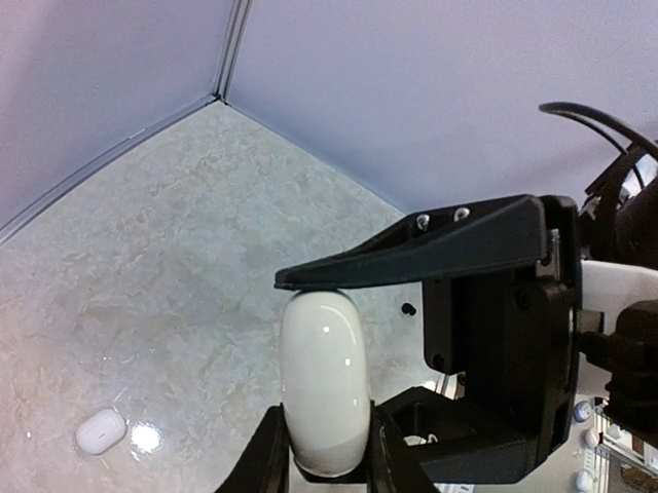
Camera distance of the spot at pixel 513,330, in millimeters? 108 mm.
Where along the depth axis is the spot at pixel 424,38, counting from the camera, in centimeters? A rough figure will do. 58 cm.
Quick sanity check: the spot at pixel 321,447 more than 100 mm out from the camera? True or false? False.
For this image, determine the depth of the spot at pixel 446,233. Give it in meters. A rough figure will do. 0.09 m.
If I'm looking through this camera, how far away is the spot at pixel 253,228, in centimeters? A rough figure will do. 59 cm.
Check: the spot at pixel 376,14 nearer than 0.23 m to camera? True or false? False.
